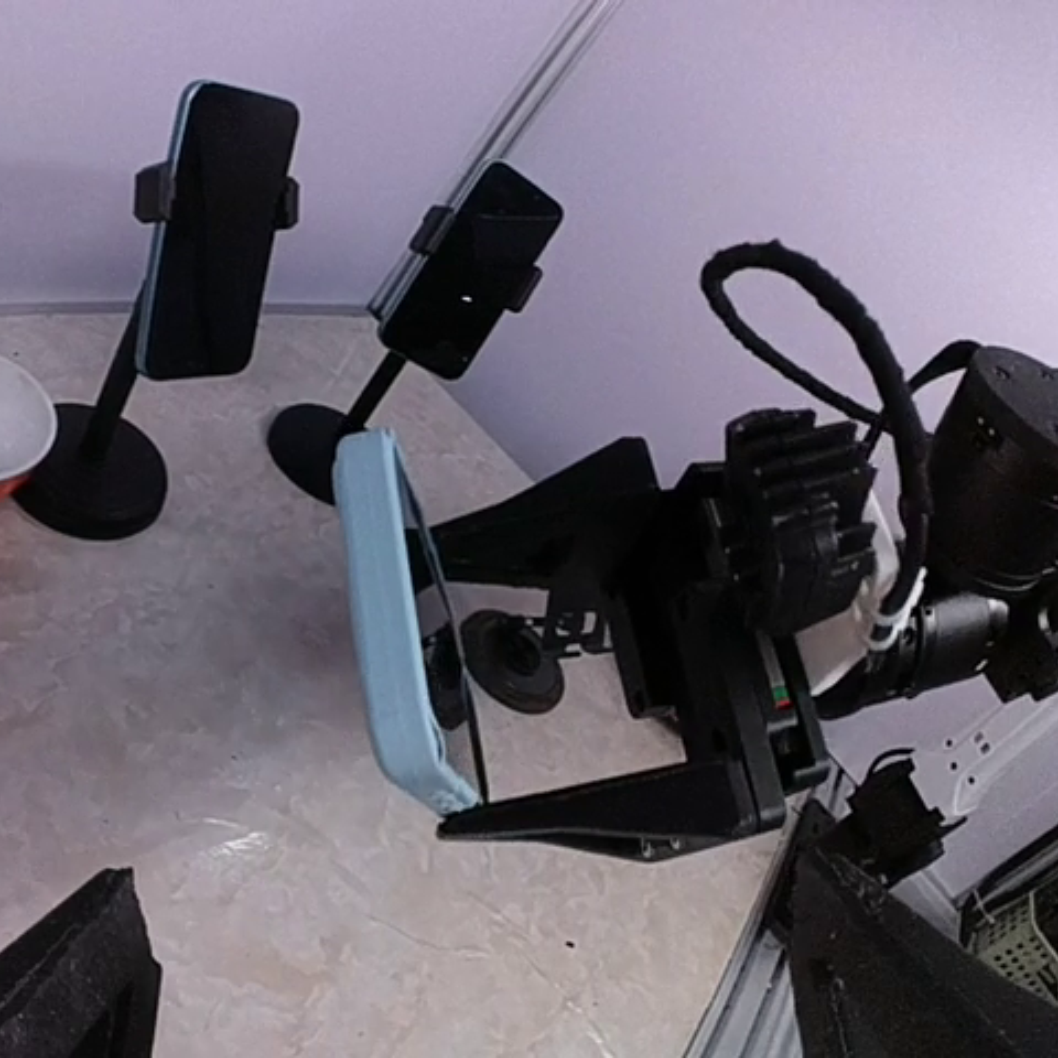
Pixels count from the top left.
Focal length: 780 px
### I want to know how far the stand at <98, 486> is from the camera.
17.5 inches.

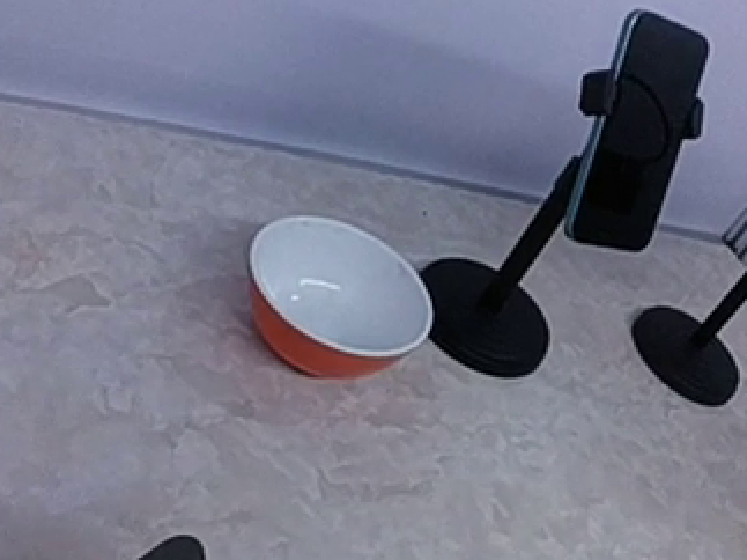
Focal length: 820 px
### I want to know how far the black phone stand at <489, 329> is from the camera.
23.3 inches.

